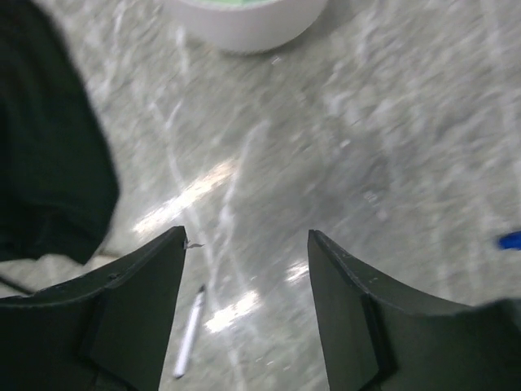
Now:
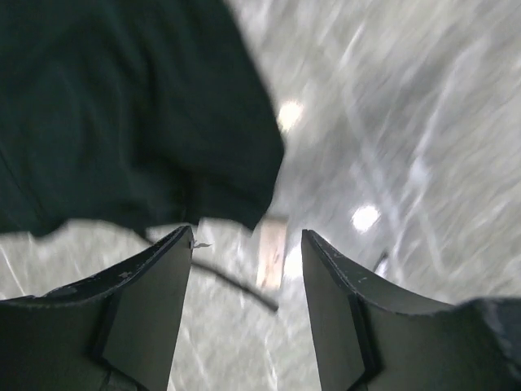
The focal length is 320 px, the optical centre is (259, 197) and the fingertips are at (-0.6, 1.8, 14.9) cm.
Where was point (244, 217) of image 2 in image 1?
[77, 253]
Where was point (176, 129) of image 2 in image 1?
[21, 170]
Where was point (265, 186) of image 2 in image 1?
[98, 224]
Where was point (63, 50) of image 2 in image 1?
out of view
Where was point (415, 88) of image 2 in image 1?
[221, 151]
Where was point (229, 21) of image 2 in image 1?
[74, 87]
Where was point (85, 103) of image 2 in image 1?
out of view
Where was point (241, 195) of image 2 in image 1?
[75, 232]
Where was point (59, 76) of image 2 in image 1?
out of view
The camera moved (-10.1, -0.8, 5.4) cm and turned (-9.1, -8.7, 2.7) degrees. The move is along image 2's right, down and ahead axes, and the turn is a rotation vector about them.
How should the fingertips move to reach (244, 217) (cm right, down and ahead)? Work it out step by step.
Match in image 1: (77, 253)
Lens distortion: small
With the camera's turn undone = (77, 253) rotated by (9.1, 8.7, -2.7) degrees = (140, 206)
Parallax in x = 140 - 244 = -104 px
Pixels from centre = 140 - 259 = -119 px
Depth = (focal length · move right - pixels from centre · move ahead) / parallax = (320 · (-10.1) - (-119) · 5.4) / (-104) = (-3232 - (-642.6)) / (-104) = -2589.4 / (-104) = 24.9 cm
Right of the camera = (x - centre x) · depth / focal length = (244 - 259) · 24.9 / 320 = -1.2 cm
Down from the camera = (y - centre y) · depth / focal length = (217 - 197) · 24.9 / 320 = 1.6 cm
From the fingertips = (right, down, depth) - fingertips = (-1.2, 1.6, 24.9) - (-0.6, 1.8, 14.9) = (-0.6, -0.2, 10.0) cm
Between the fingers? no
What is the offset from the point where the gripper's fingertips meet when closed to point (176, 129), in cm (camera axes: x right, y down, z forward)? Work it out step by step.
Match in image 1: (21, 170)
Lens distortion: small
With the camera's turn undone = (21, 170) rotated by (9.1, 8.7, -2.7) degrees = (83, 132)
Parallax in x = 83 - 176 = -93 px
Pixels from centre = 83 - 259 = -176 px
Depth = (focal length · move right - pixels from centre · move ahead) / parallax = (320 · (-10.1) - (-176) · 5.4) / (-93) = (-3232 - (-950.4)) / (-93) = -2281.6 / (-93) = 24.5 cm
Right of the camera = (x - centre x) · depth / focal length = (176 - 259) · 24.5 / 320 = -6.4 cm
Down from the camera = (y - centre y) · depth / focal length = (129 - 197) · 24.5 / 320 = -5.2 cm
From the fingertips = (right, down, depth) - fingertips = (-6.4, -5.2, 24.5) - (-0.6, 1.8, 14.9) = (-5.8, -7.0, 9.6) cm
Between the fingers? no
